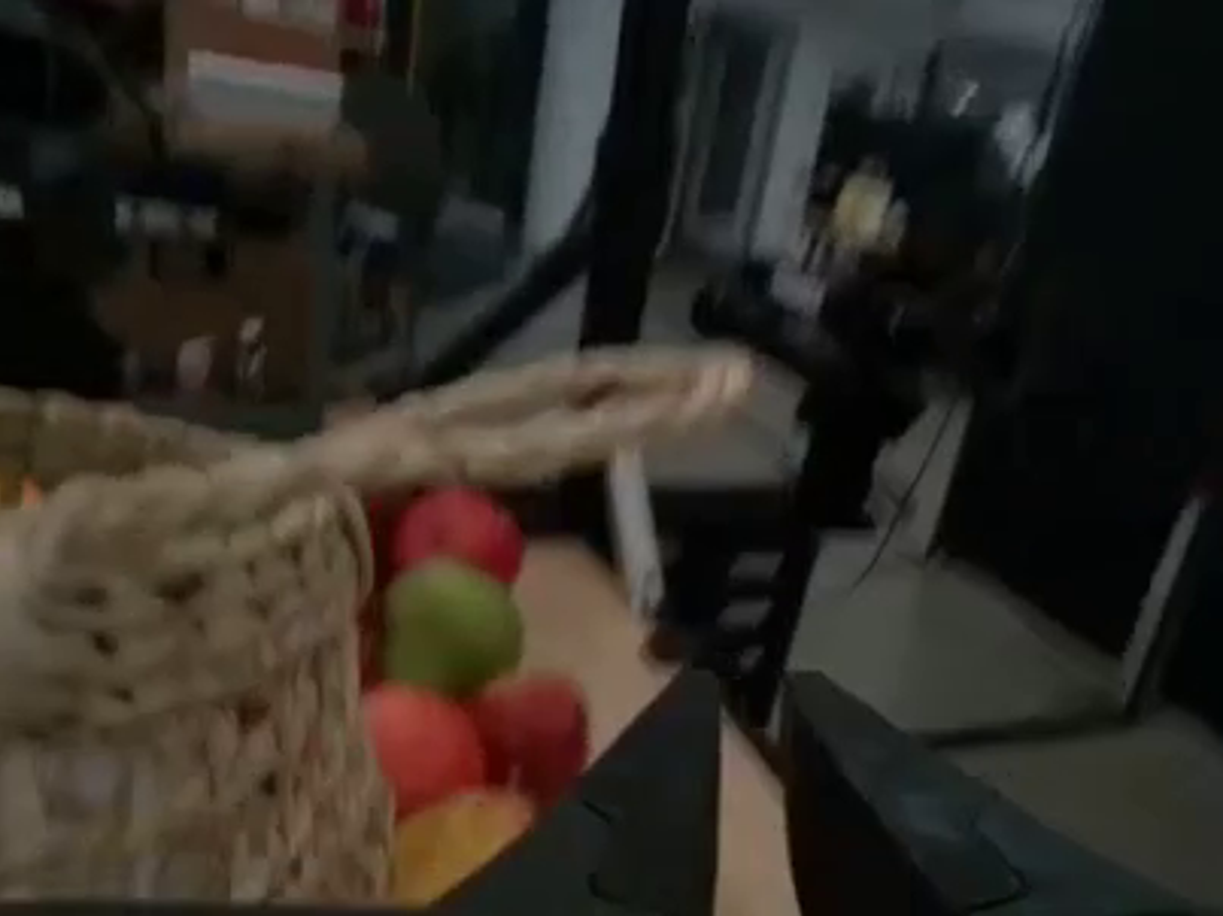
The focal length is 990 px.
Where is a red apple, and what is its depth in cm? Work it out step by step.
Location: (456, 526)
Endpoints: (397, 526), (524, 540)
Apparent size = √((524 - 397)² + (540 - 526)²) = 128 px
Physical size ≈ 7.7 cm
Depth = focal length · physical size / apparent size = 990 · 7.7 / 128 = 59.6 cm
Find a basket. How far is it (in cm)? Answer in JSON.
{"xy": [37, 717], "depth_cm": 15.9}
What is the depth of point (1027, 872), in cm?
6.4
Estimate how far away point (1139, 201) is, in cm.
230.9
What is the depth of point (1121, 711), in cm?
229.9
